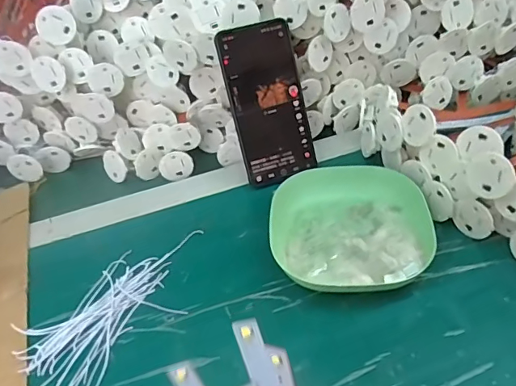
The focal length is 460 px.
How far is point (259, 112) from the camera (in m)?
0.483
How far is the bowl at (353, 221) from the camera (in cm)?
43.6
